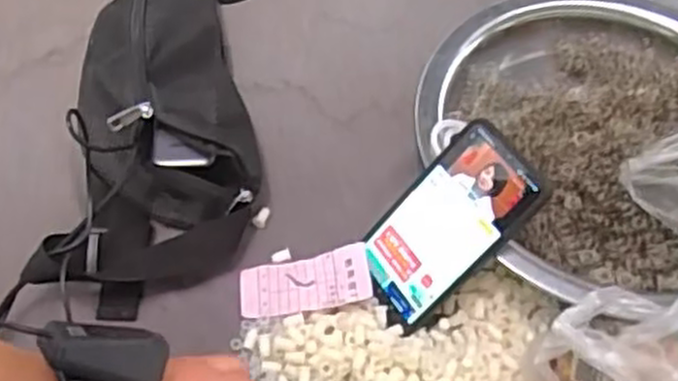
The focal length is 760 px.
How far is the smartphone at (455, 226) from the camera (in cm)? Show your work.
Edge pixels: (376, 297), (519, 154)
True span across the line of sight ≈ 15.0 cm
Apparent span = √((519 - 376)² + (297 - 154)²) = 202 px
Distance = focal length × true span / apparent span = 760 × 15.0 / 202 = 56.4 cm
